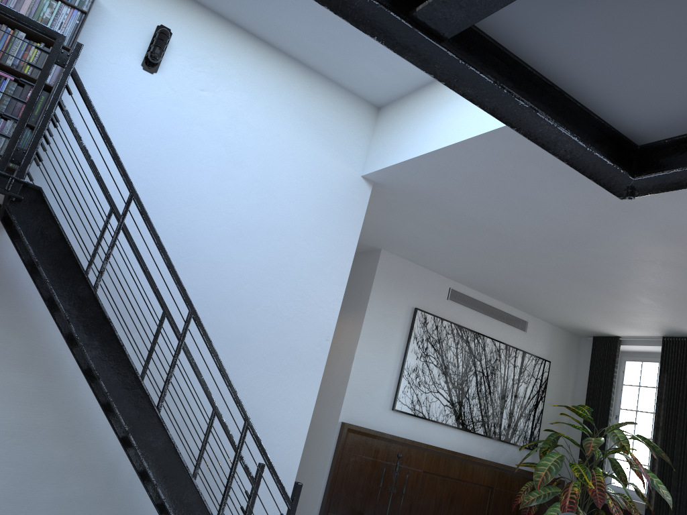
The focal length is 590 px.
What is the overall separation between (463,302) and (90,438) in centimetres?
564

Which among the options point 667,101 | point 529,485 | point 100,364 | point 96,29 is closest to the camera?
point 667,101

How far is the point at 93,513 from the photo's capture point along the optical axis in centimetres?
387

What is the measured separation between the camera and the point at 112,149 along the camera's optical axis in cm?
335

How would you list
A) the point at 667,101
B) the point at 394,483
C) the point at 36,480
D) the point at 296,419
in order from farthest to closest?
the point at 394,483
the point at 296,419
the point at 36,480
the point at 667,101

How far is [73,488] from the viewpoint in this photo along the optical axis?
3.83 metres

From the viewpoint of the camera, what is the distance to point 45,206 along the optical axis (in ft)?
10.3

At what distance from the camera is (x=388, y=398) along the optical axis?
23.4 ft

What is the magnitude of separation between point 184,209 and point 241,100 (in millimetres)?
1020

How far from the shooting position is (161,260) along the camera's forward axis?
4.28 meters

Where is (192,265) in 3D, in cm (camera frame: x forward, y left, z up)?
(440, 112, -24)

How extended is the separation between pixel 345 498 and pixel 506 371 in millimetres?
2882

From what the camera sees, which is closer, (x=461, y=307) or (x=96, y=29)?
(x=96, y=29)

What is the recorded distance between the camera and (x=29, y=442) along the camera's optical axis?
3.73m

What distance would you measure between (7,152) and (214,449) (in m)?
2.50

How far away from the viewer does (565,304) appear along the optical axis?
7.55 meters

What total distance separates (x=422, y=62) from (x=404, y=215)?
16.3 feet

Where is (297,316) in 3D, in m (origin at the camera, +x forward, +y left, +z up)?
(4.81, 0.37, -0.67)

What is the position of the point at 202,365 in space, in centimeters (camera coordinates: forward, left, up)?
(435, 103, -96)

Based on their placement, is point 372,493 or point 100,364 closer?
point 100,364

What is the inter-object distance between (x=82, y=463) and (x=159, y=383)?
2.23ft

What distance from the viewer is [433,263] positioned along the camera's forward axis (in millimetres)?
7333

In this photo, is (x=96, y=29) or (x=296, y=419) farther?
(x=296, y=419)
